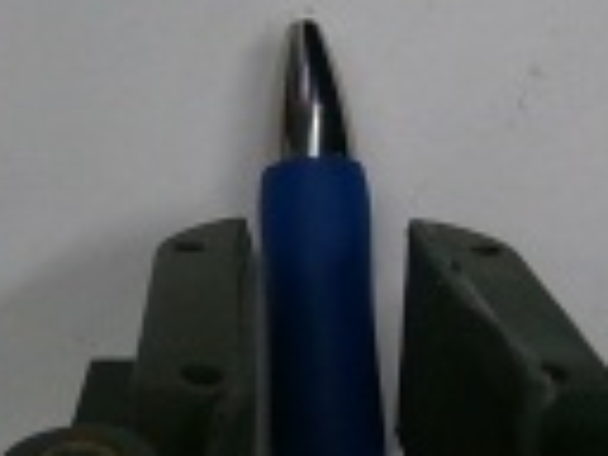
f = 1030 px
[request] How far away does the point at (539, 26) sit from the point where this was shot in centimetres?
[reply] 12.9cm
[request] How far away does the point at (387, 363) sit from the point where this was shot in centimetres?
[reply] 10.8cm
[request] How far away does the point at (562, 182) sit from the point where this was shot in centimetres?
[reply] 12.6cm
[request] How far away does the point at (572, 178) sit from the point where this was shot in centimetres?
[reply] 12.6cm
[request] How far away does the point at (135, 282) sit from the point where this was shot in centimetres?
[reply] 11.2cm
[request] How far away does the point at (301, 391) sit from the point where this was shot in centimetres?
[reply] 9.7cm
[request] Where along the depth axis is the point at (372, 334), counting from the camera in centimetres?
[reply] 10.2cm
